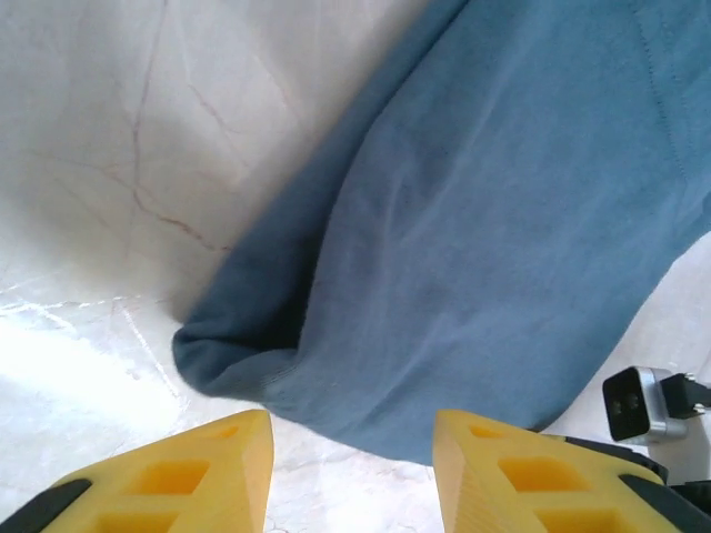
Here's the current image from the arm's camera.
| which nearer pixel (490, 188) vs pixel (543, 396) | pixel (490, 188) |
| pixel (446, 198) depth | 5.7 in |
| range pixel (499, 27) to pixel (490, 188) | 2.1 in |
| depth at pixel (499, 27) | 4.8 in |
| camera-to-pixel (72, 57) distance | 3.3 in |
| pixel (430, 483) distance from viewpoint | 9.6 in |
